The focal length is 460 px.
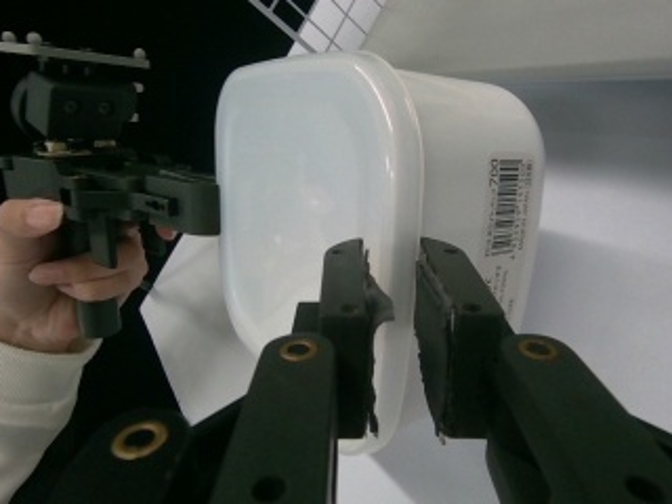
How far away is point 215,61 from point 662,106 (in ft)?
3.36

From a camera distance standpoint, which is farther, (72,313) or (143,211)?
(72,313)

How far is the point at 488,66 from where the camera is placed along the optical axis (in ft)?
0.78

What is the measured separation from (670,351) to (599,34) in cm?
13.8

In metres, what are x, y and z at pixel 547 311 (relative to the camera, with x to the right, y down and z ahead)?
(0.083, 0.023, 0.175)

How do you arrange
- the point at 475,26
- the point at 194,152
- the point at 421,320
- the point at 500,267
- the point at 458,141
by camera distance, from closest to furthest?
the point at 421,320 → the point at 458,141 → the point at 500,267 → the point at 475,26 → the point at 194,152

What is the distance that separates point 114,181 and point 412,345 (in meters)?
0.18

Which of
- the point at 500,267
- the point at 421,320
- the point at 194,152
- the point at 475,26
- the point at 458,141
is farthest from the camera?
the point at 194,152

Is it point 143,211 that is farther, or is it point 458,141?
point 143,211

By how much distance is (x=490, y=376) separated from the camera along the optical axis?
0.07 meters

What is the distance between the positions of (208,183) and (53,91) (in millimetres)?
105

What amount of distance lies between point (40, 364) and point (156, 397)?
3.372 feet

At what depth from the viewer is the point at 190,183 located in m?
0.20

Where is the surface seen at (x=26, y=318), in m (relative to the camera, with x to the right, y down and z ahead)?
(-0.193, 0.041, 0.290)

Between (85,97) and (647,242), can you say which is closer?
(647,242)

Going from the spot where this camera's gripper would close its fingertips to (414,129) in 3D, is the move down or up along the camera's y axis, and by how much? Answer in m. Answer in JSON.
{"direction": "up", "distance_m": 0.033}

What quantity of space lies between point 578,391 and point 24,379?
358mm

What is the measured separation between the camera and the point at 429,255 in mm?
93

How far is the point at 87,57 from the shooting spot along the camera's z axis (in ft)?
0.80

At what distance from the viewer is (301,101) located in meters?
0.13

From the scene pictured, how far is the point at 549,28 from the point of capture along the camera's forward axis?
0.711 feet

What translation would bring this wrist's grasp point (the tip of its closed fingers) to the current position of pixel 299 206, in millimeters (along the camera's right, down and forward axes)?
(-25, -22, 42)

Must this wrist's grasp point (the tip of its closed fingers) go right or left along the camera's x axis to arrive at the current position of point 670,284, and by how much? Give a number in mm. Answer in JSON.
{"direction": "right", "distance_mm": 99}

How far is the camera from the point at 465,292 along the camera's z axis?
7.9 centimetres

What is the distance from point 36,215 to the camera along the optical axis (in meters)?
0.23

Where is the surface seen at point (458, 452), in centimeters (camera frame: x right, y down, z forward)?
(4.9, 8.0, 17.9)

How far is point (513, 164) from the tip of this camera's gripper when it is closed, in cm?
5.6
